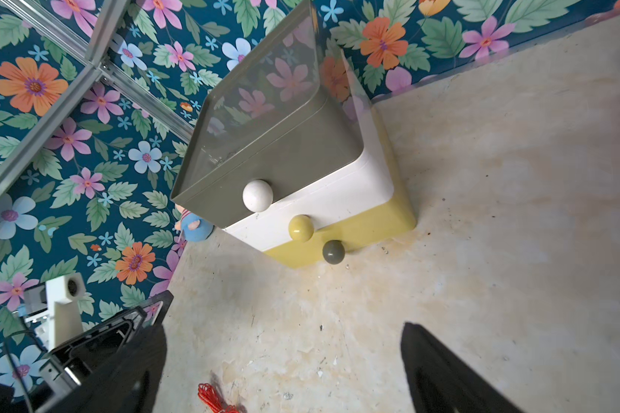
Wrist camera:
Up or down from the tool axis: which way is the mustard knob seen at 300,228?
To aim directly at the mustard knob seen at 300,228, the end effector must shift, in its own frame, down.

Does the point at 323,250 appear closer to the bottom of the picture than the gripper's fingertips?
No.

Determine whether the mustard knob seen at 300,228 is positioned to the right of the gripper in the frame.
Yes

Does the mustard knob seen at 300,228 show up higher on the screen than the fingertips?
Yes.

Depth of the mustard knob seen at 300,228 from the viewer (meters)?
The camera is 0.270 meters from the mustard knob seen at 300,228.

